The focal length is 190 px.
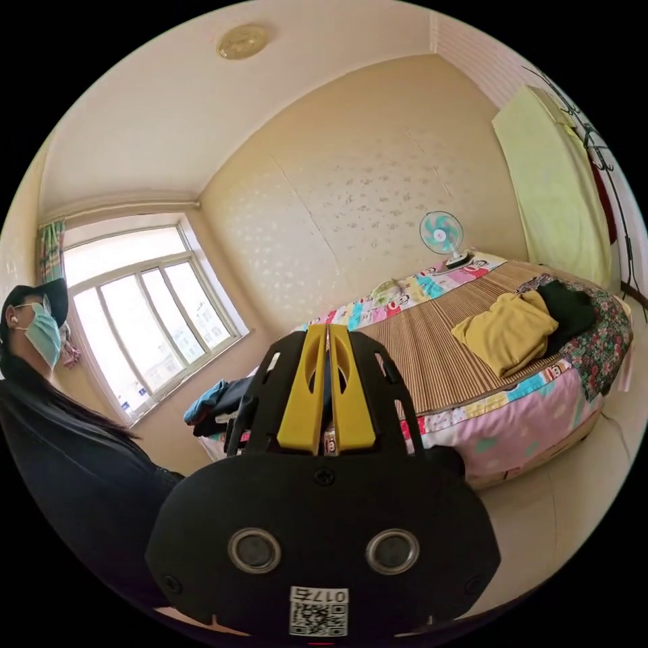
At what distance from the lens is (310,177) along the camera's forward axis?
5.517 ft

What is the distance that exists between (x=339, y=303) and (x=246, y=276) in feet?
4.485

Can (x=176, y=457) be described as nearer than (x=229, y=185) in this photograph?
Yes

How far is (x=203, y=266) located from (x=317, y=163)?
2.005 meters

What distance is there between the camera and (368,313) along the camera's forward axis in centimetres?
151.9

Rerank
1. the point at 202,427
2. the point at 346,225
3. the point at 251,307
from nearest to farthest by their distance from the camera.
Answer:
1. the point at 202,427
2. the point at 346,225
3. the point at 251,307

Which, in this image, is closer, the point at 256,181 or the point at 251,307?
the point at 256,181

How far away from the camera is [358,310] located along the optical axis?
5.808ft

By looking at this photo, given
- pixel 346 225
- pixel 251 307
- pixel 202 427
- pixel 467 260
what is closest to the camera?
pixel 202 427

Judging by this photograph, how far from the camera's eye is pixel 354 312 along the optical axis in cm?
176.5

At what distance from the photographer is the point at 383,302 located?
1.511 metres

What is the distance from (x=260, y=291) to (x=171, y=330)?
1.249 metres

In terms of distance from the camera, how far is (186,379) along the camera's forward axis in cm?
154.3

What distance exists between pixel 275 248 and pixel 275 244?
0.052 meters

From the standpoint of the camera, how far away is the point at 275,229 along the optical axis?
206.5 cm

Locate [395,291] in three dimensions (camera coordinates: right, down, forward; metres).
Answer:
(0.641, -0.333, 1.549)

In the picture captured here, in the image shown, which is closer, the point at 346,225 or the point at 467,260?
the point at 467,260

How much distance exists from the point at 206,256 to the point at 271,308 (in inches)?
47.68

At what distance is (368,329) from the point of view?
1233mm

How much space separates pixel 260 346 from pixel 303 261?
1.249 m

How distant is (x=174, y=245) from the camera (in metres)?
2.041

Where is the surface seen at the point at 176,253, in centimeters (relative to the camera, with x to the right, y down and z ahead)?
(-199.7, -105.6, 201.8)

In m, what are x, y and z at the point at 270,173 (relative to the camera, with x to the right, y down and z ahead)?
(-0.619, -1.886, 1.769)
